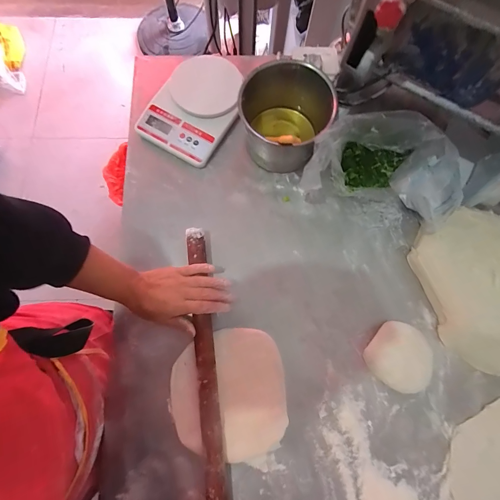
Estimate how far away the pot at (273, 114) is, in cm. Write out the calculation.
Edge pixels: (287, 58), (287, 173)
Real size ≈ 19.9 cm
Size in pixels = 173 − 58 = 115 px
Focal length ≈ 270 px
Depth = focal length × real size ÷ size in pixels = 270 × 19.9 ÷ 115 = 46.7 cm
